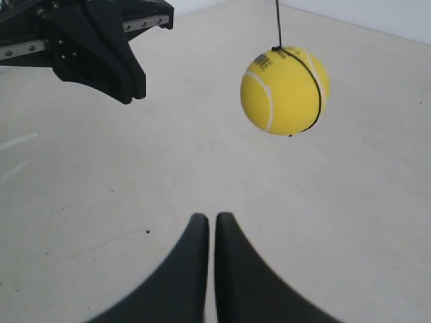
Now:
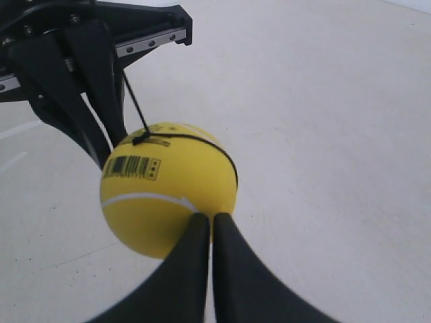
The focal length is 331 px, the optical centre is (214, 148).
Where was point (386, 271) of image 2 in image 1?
[362, 239]
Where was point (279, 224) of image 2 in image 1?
[272, 209]
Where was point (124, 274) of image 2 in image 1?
[138, 258]
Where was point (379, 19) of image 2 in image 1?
[344, 37]
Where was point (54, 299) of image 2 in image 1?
[76, 285]
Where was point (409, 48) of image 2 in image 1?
[371, 62]
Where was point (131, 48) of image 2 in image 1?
moved
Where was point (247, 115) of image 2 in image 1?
[235, 121]
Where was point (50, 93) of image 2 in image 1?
moved
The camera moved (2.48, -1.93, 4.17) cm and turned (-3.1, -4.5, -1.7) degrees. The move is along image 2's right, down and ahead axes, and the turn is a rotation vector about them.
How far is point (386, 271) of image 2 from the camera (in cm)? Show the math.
Match in image 1: (362, 239)
Lens distortion: small
With the camera's turn undone = (362, 239) rotated by (3.1, 4.5, 1.7) degrees = (389, 228)
Shift in y = 228 - 271 = -43 px
Pixels from centre = 228 - 148 = 80 px
Depth = (focal length × move down - pixels from centre × move ahead) / shift = (331 × (-1.93) - 80 × 4.17) / (-43) = (-638.83 - 333.6) / (-43) = -972.43 / (-43) = 22.6 cm
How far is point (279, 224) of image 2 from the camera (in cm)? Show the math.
Match in image 1: (272, 209)
Lens distortion: small
With the camera's turn undone = (272, 209) rotated by (3.1, 4.5, 1.7) degrees = (297, 194)
Shift in y = 194 - 224 = -30 px
Pixels from centre = 194 - 148 = 46 px
Depth = (focal length × move down - pixels from centre × move ahead) / shift = (331 × (-1.93) - 46 × 4.17) / (-30) = (-638.83 - 191.82) / (-30) = -830.65 / (-30) = 27.7 cm
